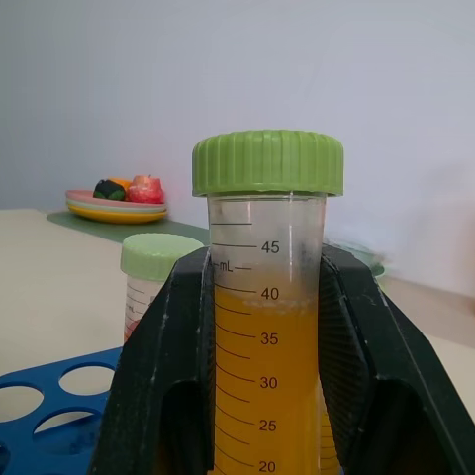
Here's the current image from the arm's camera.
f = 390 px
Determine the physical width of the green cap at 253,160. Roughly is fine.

Approximately 12 millimetres.

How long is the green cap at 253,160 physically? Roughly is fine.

Approximately 32 millimetres.

